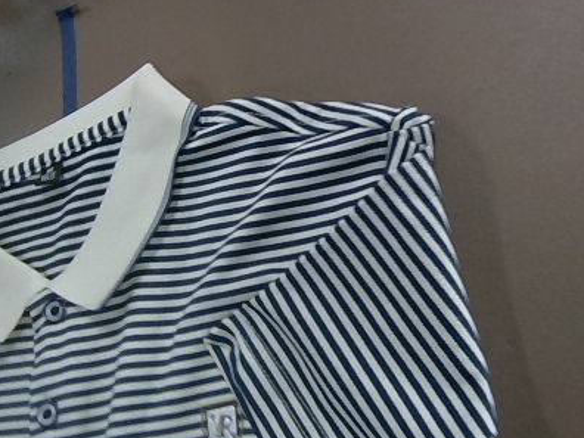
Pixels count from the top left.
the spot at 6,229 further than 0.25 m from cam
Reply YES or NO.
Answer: YES
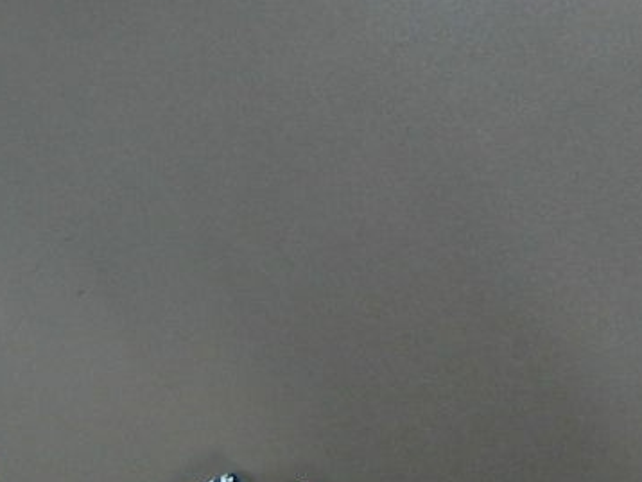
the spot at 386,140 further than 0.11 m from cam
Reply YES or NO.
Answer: YES
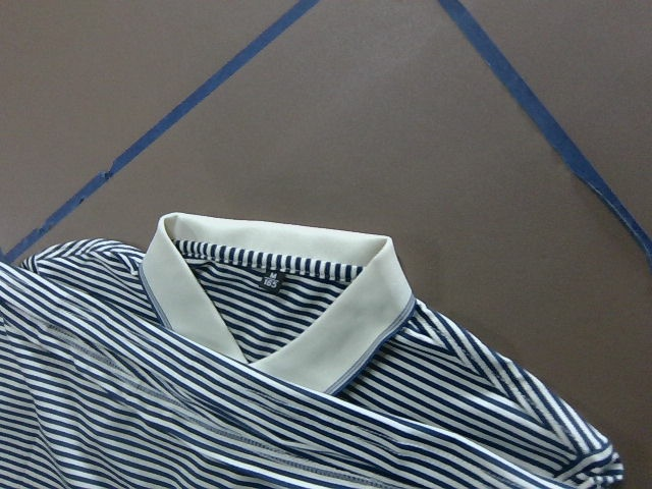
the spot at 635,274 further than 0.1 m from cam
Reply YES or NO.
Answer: YES
